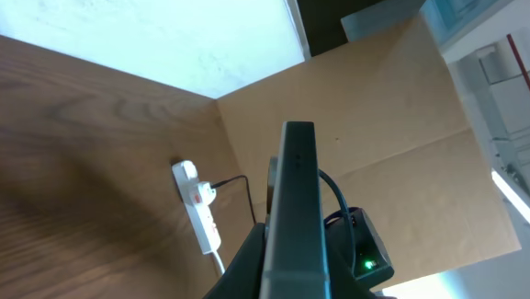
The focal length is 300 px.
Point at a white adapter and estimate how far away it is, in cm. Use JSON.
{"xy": [197, 193], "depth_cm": 62.0}
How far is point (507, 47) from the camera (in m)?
2.636
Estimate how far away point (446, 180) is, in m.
0.954
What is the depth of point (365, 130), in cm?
99.9
